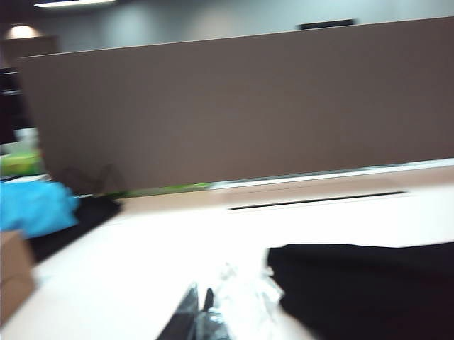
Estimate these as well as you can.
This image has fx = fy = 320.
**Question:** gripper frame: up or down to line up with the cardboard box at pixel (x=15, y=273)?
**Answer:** Move down.

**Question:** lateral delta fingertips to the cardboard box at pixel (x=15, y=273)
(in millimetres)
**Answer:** Best guess: 281 mm to the left.

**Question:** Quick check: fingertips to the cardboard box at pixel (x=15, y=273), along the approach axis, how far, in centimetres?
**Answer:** Close to 24.0 cm.

